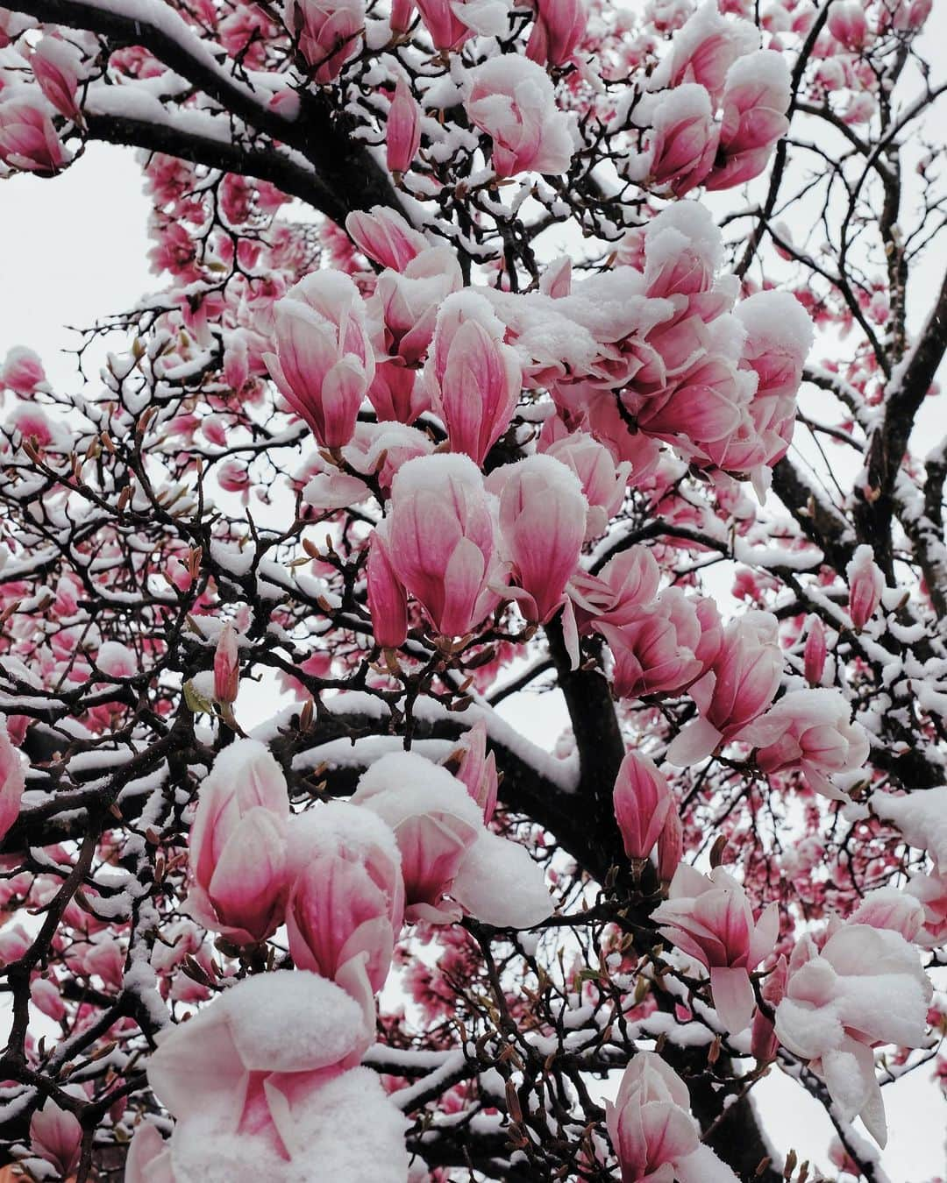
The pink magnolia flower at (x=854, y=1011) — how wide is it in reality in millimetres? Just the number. 71
